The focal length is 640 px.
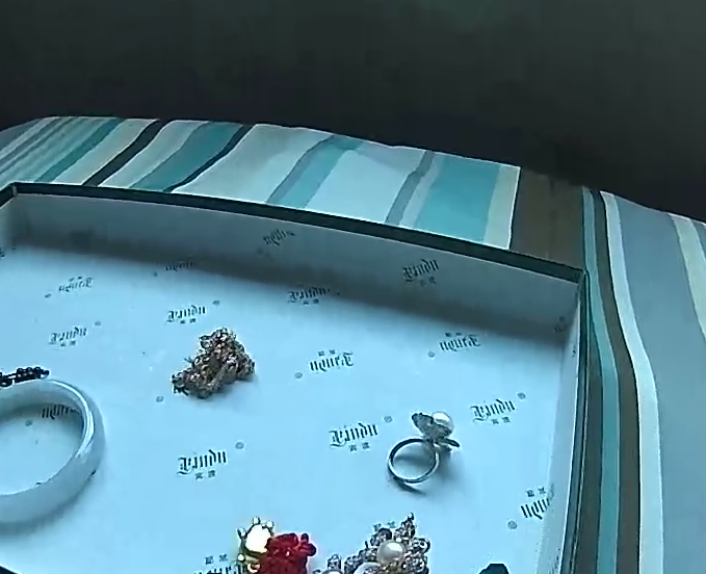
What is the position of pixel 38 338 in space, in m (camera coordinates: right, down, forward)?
(-0.155, 0.019, 0.289)

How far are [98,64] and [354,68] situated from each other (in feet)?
1.145

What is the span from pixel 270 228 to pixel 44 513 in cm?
17.7

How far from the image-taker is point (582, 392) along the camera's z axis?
221mm

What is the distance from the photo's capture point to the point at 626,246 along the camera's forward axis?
40.8cm

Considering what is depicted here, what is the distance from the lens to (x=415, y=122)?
28.71 inches

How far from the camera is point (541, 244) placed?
397 millimetres

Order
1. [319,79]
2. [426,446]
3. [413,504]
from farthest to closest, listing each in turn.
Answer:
[319,79] > [426,446] > [413,504]

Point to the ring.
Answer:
(419, 447)

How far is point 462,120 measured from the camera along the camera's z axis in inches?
28.03

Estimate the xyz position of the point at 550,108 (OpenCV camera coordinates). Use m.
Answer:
(0.216, -0.208, 0.673)

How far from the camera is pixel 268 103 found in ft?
2.498

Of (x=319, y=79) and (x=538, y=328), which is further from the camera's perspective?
(x=319, y=79)

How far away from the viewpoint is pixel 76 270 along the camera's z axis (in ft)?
1.098

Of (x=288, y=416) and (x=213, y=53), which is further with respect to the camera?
(x=213, y=53)

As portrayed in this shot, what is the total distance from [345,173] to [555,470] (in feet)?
0.872

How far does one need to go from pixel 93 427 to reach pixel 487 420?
159 millimetres

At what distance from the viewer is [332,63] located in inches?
28.08
